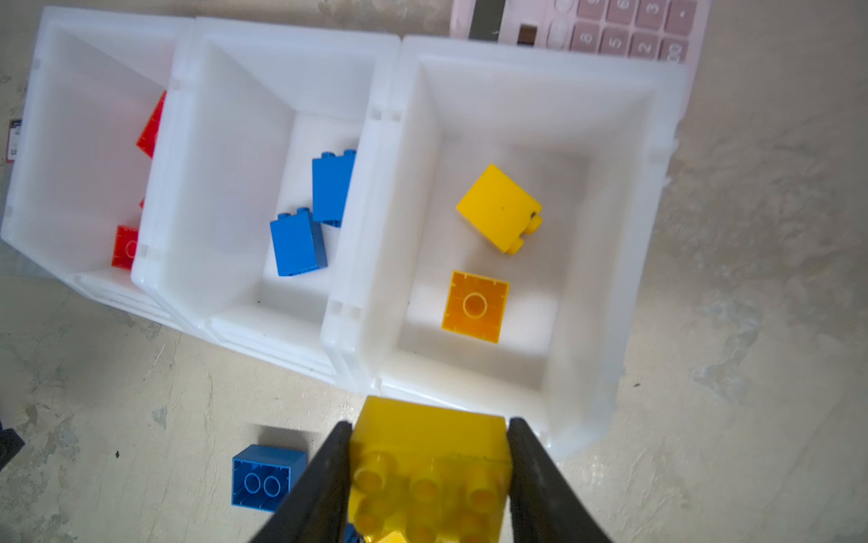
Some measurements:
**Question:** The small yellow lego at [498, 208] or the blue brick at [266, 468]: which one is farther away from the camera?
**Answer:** the blue brick

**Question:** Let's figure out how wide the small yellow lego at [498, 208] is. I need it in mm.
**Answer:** ~40 mm

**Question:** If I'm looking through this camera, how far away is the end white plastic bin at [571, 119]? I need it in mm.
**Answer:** ~156 mm

